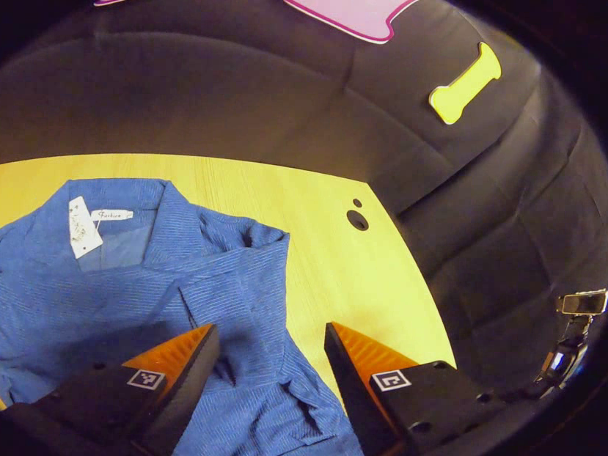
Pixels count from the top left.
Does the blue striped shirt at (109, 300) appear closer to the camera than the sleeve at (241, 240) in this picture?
Yes
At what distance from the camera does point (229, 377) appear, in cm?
Somewhere near 16.6 cm.
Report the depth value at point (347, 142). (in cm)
Close to 39.4 cm.
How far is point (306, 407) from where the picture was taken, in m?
0.177 m.
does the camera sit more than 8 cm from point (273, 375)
Yes
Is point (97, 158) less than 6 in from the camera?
No
